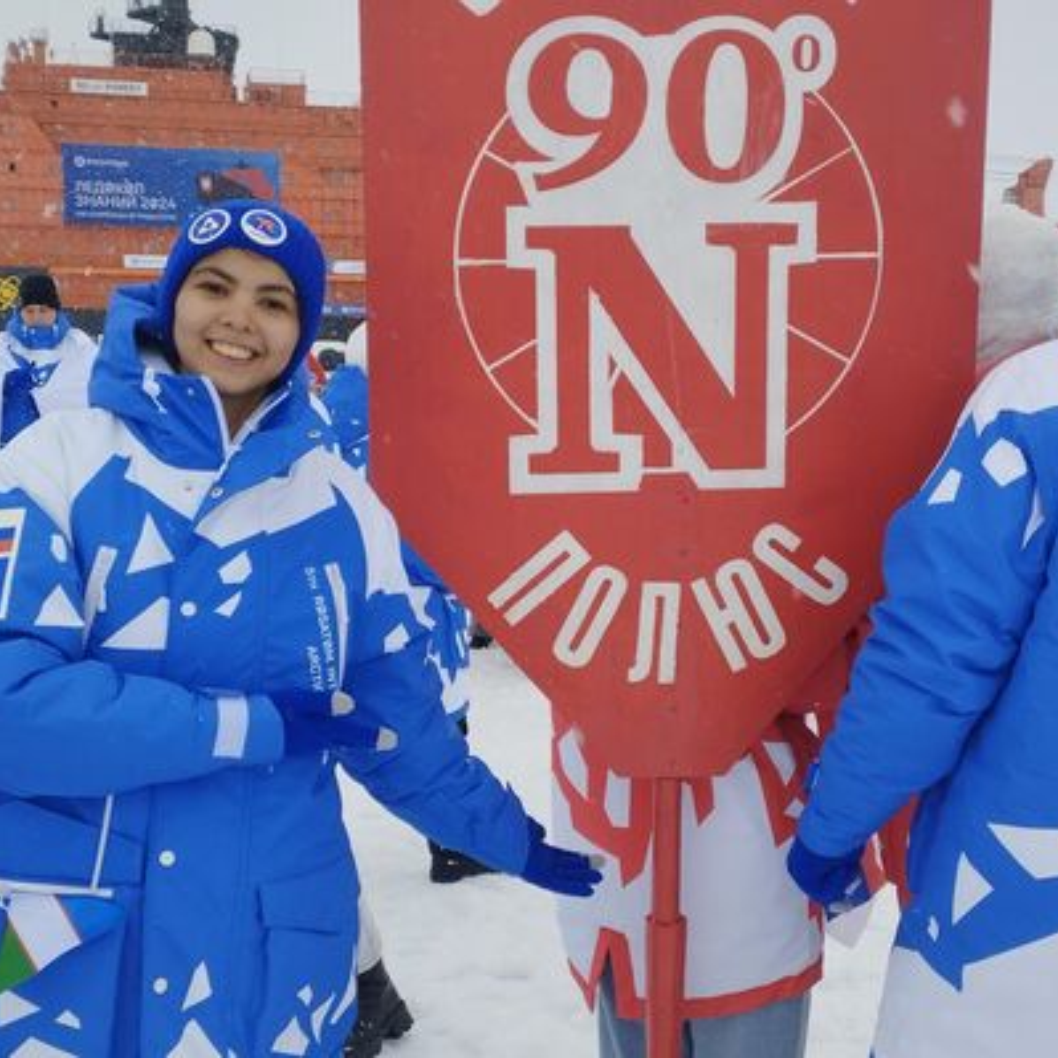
the winter glove seen at x=327, y=725 depth from viewpoint (meters) = 1.84
the point at x=147, y=468 distance from the winter glove seen at x=327, y=725 (meters) = 0.39
the point at x=186, y=560 camera distance (meters) = 1.81
the point at x=627, y=117 camera distance (meters) = 1.85
distance camera to the point at x=147, y=468 (meters) = 1.82
